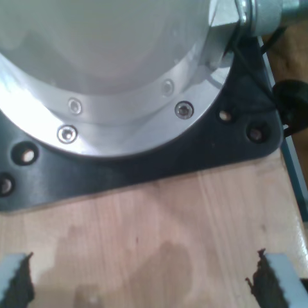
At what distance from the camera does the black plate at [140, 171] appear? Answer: 18.2cm.
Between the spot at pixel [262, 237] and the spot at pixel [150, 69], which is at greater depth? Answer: The spot at pixel [262, 237].
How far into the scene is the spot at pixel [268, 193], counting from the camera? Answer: 18.6cm.
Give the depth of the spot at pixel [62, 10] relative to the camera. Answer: 9.9cm.
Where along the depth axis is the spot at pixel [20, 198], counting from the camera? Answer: 17.8cm.
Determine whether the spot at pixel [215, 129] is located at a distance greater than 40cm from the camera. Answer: No.
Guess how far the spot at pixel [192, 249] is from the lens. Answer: 18.0cm.
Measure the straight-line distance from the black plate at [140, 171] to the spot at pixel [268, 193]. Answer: 6.2cm.
